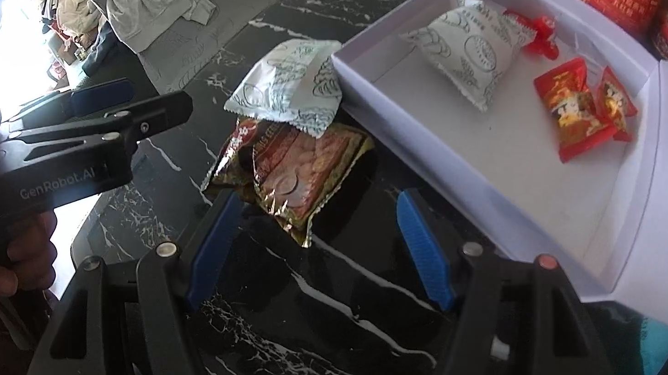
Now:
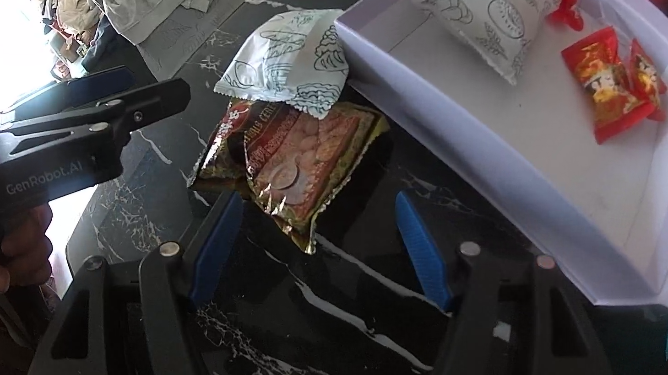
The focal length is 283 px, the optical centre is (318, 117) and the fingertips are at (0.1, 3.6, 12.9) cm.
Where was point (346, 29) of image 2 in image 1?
[341, 62]
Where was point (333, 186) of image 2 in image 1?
[326, 193]
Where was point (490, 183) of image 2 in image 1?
[460, 197]
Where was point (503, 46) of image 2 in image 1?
[476, 78]
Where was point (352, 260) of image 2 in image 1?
[340, 256]
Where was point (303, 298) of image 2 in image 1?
[299, 288]
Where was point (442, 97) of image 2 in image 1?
[419, 126]
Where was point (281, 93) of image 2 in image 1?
[285, 114]
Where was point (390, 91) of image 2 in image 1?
[376, 116]
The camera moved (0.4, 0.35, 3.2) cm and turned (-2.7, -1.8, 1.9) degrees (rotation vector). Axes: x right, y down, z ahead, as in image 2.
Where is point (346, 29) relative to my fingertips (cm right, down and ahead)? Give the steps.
Same point in image 1: (341, 62)
Lens distortion: too large to triangulate
Depth by eye ≈ 14.8 cm
Right of the camera ≈ 1.5 cm
Down from the camera ≈ -4.8 cm
Offset = (right, down, depth) − fingertips = (1.5, -4.8, 14.8) − (0.1, 3.6, 12.9) = (1.4, -8.4, 1.9) cm
If I closed now, would that point be between the fingertips? no
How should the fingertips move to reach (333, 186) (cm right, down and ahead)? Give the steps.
Same point in image 1: (326, 193)
Lens distortion: small
Corrected for the turn = (326, 193) rotated by (2.7, 1.8, -1.9) degrees = (337, 179)
Parallax in y = 179 − 186 = -7 px, too small to triangulate
Depth by eye ≈ 14.1 cm
Right of the camera = (x − centre x) × depth ÷ focal length = (333 − 318) × 14.1 ÷ 283 = 0.7 cm
Down from the camera = (y − centre y) × depth ÷ focal length = (186 − 117) × 14.1 ÷ 283 = 3.4 cm
Offset = (right, down, depth) − fingertips = (0.7, 3.4, 14.1) − (0.1, 3.6, 12.9) = (0.6, -0.2, 1.2) cm
If I closed now, would that point be between the fingertips? maybe
